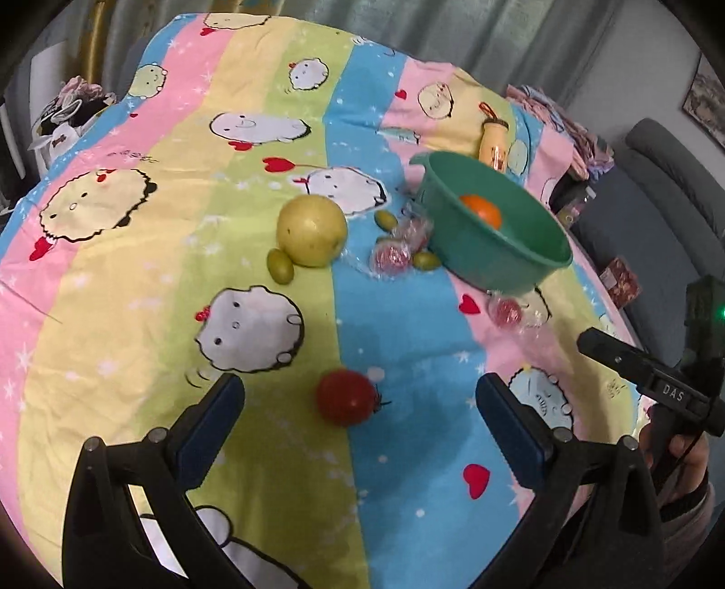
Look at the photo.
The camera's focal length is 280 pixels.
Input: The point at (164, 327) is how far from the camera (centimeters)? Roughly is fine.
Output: 15 centimeters.
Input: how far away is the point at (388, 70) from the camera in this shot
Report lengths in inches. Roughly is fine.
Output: 17 inches.
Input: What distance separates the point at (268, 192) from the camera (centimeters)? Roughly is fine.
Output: 26 centimeters.
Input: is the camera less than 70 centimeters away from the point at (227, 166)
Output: Yes.
